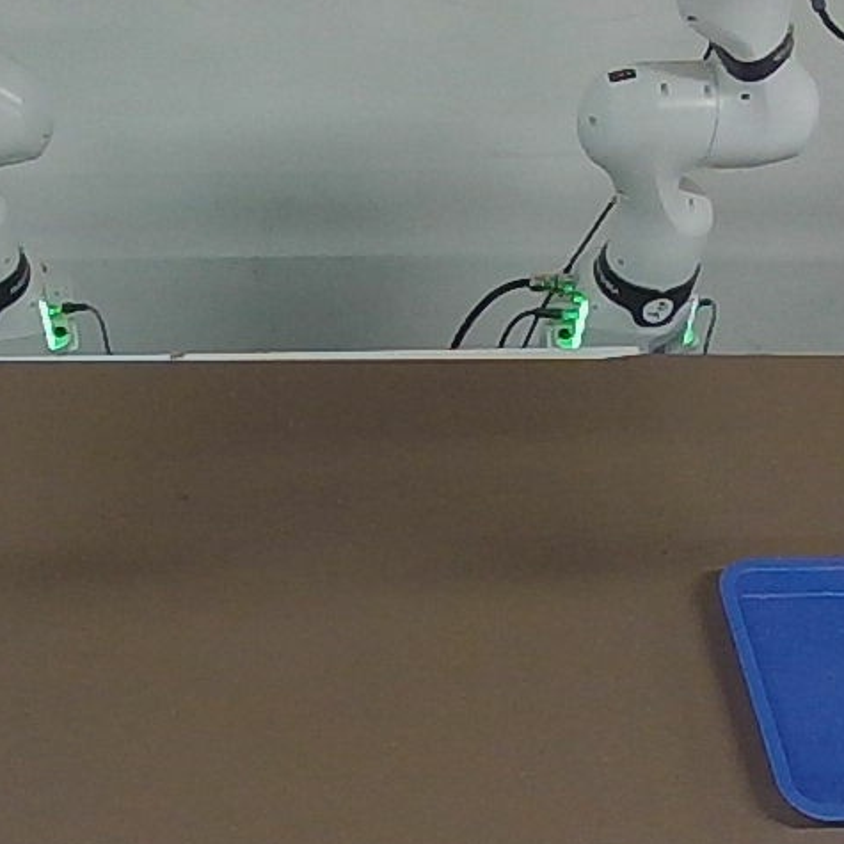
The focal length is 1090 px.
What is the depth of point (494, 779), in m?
0.950
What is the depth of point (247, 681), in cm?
100.1
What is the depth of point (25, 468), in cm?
114.4
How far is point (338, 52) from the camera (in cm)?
161.2
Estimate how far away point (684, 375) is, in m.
1.238
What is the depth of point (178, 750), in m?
0.960
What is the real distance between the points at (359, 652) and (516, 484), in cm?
26.6
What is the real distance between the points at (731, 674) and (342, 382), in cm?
52.0
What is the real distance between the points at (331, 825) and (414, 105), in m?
1.212
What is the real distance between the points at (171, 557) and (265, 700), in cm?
18.8
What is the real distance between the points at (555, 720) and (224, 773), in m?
0.300
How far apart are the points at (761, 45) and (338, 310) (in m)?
1.037
